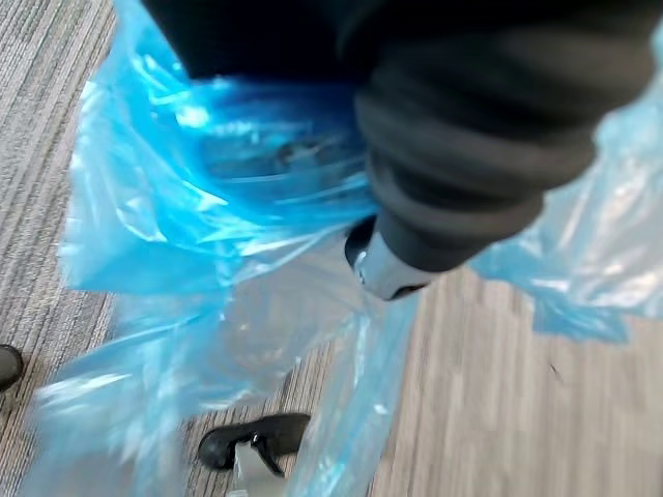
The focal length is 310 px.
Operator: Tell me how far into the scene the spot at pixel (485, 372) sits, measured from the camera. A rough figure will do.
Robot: 78 cm
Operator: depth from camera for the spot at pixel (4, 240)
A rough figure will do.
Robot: 44 cm
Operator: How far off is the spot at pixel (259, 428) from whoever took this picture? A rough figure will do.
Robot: 53 cm
